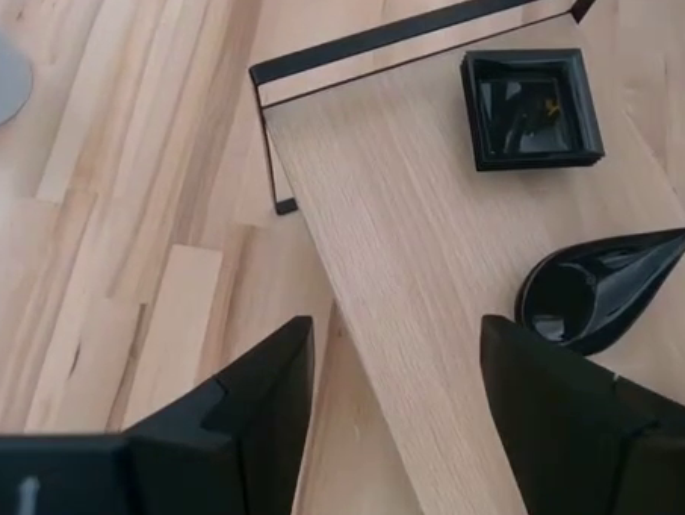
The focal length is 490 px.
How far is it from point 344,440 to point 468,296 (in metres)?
0.178

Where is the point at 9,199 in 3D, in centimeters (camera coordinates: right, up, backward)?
(-27.2, 4.8, -40.5)

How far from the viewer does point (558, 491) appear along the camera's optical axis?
7.2 centimetres

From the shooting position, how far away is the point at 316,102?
272 millimetres

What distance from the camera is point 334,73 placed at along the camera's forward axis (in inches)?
11.09

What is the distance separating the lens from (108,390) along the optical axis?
0.369 meters

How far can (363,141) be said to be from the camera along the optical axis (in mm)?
266

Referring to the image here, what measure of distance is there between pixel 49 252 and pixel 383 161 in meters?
0.291

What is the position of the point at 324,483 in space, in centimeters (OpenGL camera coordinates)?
(-1.3, -16.5, -35.7)

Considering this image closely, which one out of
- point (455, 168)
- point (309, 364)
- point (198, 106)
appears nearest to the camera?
point (309, 364)

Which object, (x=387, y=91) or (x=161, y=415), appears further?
(x=387, y=91)

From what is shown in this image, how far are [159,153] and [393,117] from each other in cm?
23.7

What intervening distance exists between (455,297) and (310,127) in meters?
0.119

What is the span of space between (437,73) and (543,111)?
6.3 cm

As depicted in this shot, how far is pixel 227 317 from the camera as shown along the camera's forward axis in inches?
15.19

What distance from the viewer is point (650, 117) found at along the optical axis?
44.6 cm

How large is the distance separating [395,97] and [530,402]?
225 millimetres

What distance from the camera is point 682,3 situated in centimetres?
48.2

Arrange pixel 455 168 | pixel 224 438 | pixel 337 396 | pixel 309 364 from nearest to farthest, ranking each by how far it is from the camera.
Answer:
pixel 224 438 → pixel 309 364 → pixel 455 168 → pixel 337 396

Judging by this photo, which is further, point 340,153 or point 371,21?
point 371,21

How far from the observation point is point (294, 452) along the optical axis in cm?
8.6

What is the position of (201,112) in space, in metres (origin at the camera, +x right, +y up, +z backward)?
(-0.123, 0.126, -0.431)

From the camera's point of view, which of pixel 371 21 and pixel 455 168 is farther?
pixel 371 21
